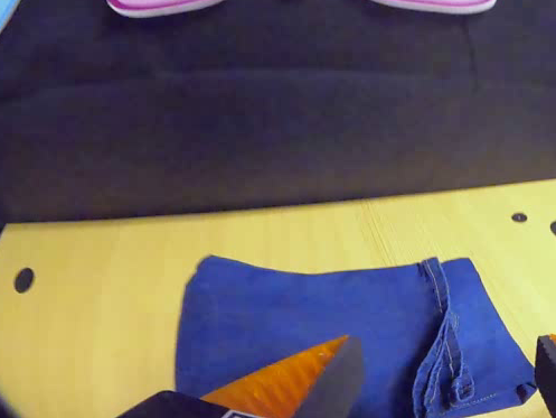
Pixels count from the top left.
- How much distance separates the camera from the spot at pixel (278,29)?
[A] 10 in
[B] 6 in
- [A] 10 in
- The spot at pixel (291,104): less than 6 in from camera?
[A] Yes
[B] No
- [B] No
- Depth to the spot at pixel (440,111), please.
[A] 6 in
[B] 12 in
[C] 3 in
- [B] 12 in
- Estimate the distance that separates the spot at pixel (446,166) and the spot at pixel (278,29).
[A] 10 in
[B] 41 in
[C] 21 in
- [A] 10 in
- How far is the spot at pixel (386,132) from me, looking through this camera?
[A] 2 in
[B] 6 in
[C] 3 in
[D] 13 in
- [D] 13 in
